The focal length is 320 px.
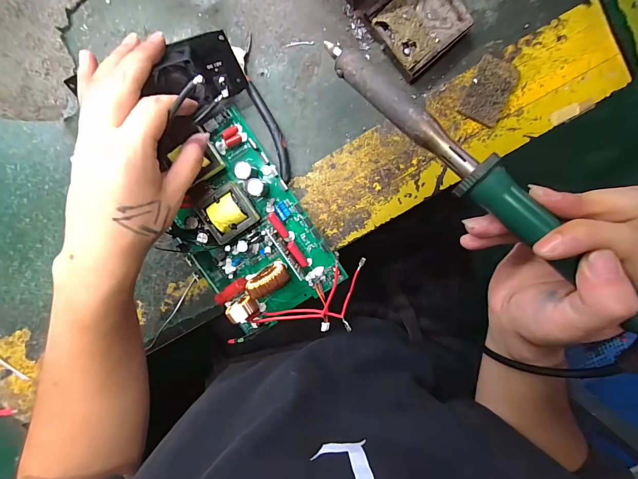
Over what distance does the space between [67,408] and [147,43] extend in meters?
0.282

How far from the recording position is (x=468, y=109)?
311 millimetres

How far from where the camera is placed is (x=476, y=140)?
32.1 centimetres

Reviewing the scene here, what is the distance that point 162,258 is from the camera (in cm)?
34.1

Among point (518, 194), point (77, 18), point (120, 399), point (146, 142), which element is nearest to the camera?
point (518, 194)

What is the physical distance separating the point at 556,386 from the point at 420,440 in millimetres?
122

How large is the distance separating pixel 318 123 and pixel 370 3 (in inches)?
4.33

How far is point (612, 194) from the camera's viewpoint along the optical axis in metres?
0.180

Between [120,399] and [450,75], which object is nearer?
[120,399]

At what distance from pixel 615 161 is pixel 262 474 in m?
1.497

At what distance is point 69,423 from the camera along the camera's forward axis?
24.0cm

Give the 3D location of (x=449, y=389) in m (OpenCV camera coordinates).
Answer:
(0.140, 0.161, 0.340)

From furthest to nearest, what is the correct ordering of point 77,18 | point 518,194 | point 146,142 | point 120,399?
point 77,18 → point 120,399 → point 146,142 → point 518,194

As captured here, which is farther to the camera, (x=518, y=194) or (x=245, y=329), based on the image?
(x=245, y=329)

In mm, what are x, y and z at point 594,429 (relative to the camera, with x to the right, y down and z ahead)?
(588, 407, 677)

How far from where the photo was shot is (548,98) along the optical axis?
313mm

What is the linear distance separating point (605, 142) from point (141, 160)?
1512 millimetres

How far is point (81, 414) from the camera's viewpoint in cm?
23.9

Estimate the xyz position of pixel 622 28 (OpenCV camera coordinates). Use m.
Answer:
(0.919, -0.639, 0.961)

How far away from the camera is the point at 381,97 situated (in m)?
0.212

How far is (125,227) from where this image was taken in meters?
0.224

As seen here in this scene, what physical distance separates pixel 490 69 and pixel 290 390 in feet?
1.159

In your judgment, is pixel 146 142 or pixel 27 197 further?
pixel 27 197
